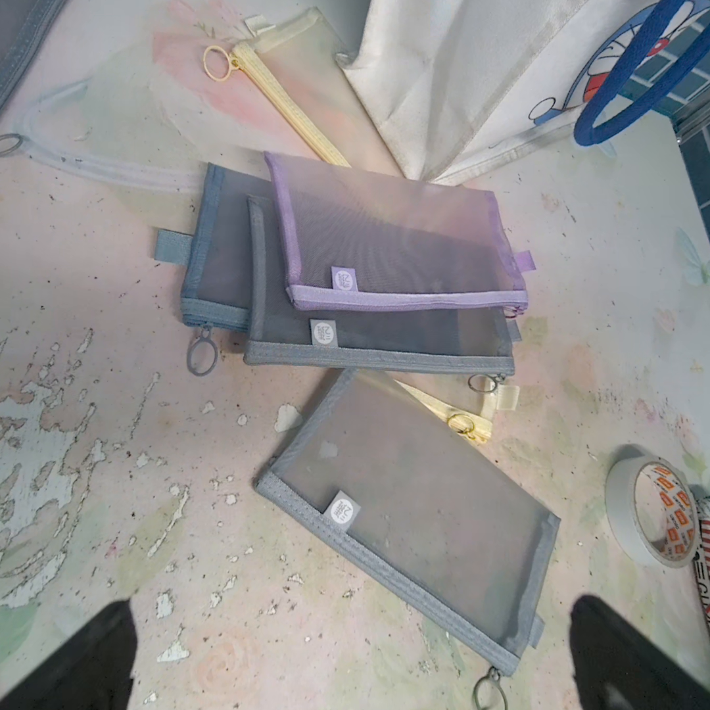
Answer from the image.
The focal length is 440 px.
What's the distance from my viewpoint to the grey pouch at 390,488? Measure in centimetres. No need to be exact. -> 32 centimetres
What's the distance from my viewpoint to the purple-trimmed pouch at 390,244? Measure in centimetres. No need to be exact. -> 36 centimetres
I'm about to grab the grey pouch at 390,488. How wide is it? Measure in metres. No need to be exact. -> 0.12 metres
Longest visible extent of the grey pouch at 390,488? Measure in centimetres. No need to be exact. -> 23 centimetres
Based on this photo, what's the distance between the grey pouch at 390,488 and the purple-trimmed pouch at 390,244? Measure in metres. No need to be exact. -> 0.18 metres
